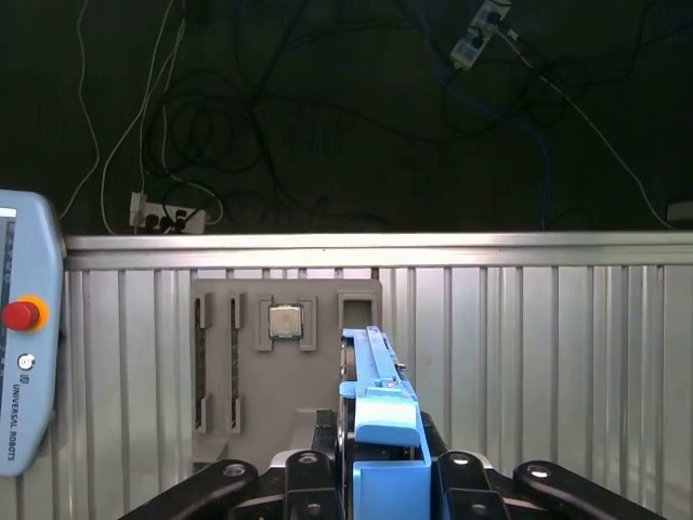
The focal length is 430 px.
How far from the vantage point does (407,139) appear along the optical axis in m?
1.291

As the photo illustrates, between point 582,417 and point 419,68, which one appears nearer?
point 582,417

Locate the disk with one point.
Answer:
[349, 375]

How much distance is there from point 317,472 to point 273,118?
50.92 inches

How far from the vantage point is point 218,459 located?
16.96 inches

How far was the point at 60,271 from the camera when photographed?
17.13 inches

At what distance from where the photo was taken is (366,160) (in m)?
1.289

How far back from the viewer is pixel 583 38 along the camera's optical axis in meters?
1.298

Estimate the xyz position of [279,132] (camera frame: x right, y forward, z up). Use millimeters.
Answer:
(-200, 1281, 399)

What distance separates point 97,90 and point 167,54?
237 millimetres

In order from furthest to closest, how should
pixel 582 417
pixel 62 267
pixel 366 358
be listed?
pixel 582 417 > pixel 62 267 > pixel 366 358

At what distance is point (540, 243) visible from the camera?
18.50 inches

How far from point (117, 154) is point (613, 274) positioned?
1325mm

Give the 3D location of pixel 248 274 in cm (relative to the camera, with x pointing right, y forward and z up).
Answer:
(-10.7, 46.6, -0.9)

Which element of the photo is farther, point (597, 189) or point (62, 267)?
point (597, 189)

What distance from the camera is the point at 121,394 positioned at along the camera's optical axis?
1.539ft

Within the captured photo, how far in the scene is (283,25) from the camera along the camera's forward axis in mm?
1270

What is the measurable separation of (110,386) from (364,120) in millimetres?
1043

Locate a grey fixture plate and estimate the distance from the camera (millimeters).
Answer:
(287, 369), 460 millimeters

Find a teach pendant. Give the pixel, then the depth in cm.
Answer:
[22, 337], 43.0 cm
